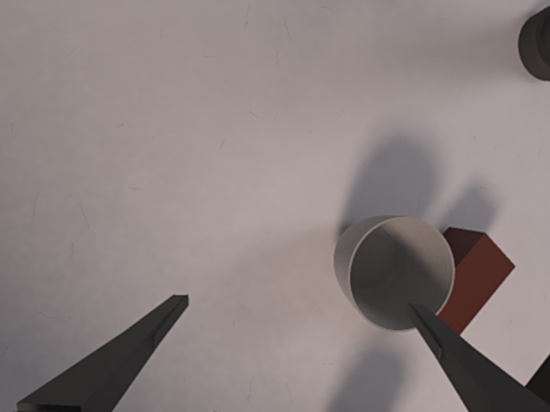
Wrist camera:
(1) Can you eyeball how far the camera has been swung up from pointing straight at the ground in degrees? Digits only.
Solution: 6
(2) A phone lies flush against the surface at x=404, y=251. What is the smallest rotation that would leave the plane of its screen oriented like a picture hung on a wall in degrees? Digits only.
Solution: 20
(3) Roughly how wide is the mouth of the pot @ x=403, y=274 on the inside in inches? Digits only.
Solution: 4.0
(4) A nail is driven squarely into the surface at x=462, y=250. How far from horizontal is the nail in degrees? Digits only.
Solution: 1
